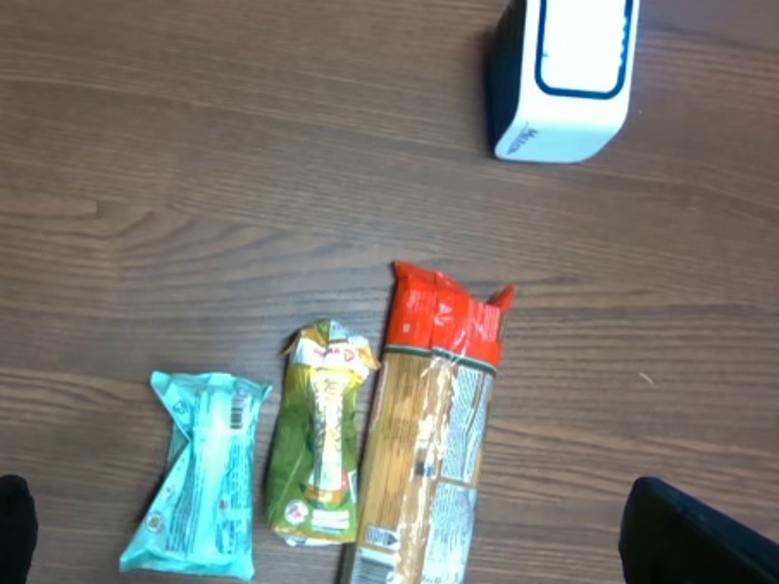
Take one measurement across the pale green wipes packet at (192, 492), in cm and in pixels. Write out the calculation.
Physical size ≈ 12.2 cm
Endpoints: (185, 573), (204, 374)
Size in pixels = √((204 − 185)² + (573 − 374)²) = 200 px
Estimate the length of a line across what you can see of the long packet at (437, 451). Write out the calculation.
Physical size ≈ 7.6 cm
Endpoints: (367, 439), (479, 459)
Size in pixels = √((479 − 367)² + (459 − 439)²) = 114 px
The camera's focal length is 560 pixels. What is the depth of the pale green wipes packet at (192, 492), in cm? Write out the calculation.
Depth = focal length × physical size ÷ size in pixels = 560 × 12.2 ÷ 200 = 34.2 cm
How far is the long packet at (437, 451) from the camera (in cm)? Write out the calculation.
Depth = focal length × physical size ÷ size in pixels = 560 × 7.6 ÷ 114 = 37.3 cm
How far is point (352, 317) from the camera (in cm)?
41.5
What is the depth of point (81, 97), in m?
0.41
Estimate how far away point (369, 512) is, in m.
0.36
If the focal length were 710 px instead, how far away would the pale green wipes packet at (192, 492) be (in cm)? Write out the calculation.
Depth = focal length × physical size ÷ size in pixels = 710 × 12.2 ÷ 200 = 43.3 cm
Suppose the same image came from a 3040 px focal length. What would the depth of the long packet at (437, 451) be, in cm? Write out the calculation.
Depth = focal length × physical size ÷ size in pixels = 3040 × 7.6 ÷ 114 = 202.7 cm
